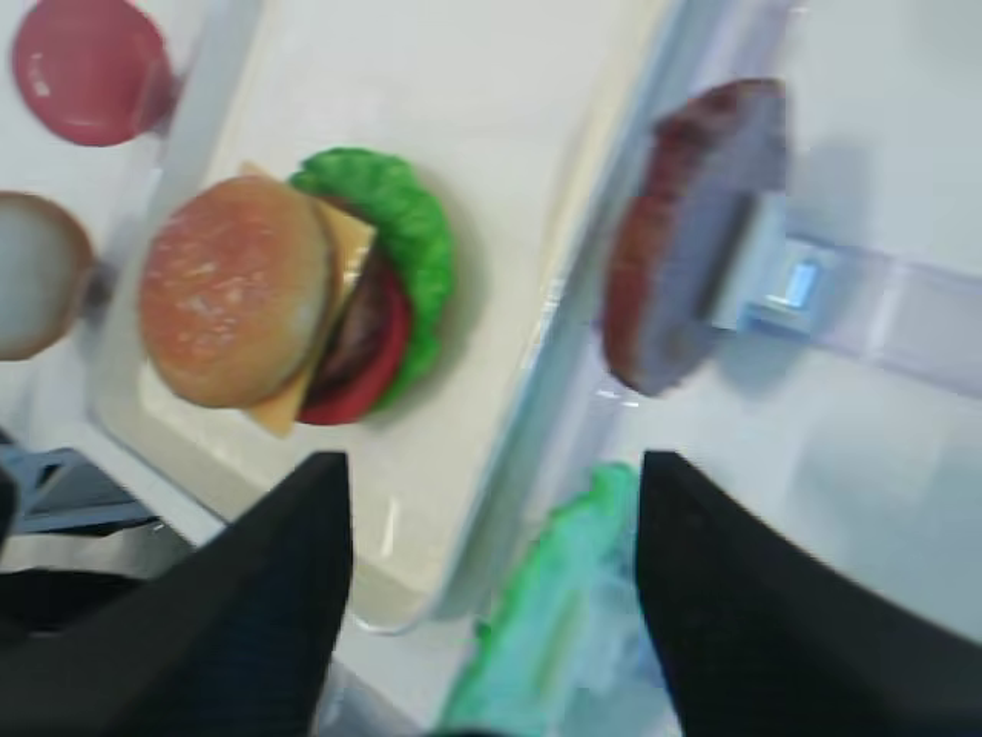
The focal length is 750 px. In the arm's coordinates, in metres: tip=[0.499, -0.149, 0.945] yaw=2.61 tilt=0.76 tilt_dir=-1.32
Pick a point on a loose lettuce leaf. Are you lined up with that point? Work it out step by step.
Loose lettuce leaf: at (553, 616)
Going straight down, the gripper lands at: (749, 473)
Offset right in the picture ≈ -0.039 m
Offset up in the picture ≈ -0.039 m
Picture right, in the arm's axes = (cos(yaw), sin(yaw)) = (cos(2.61), sin(2.61)) = (-0.862, 0.507)
Picture up, in the arm's axes = (-sin(yaw), cos(yaw)) = (-0.507, -0.862)
Move = offset right * picture right + offset up * picture up = -0.039 * (-0.862, 0.507) + (-0.039) * (-0.507, -0.862) = (0.053, 0.014) m
New position = tip + move = (0.499, -0.149) + (0.053, 0.014) = (0.552, -0.135) m
Distance to move = sqrt(0.053^2 + 0.014^2) = 0.055 m
Lined up (within 0.02 m)? 0.055 >= 0.02, so no
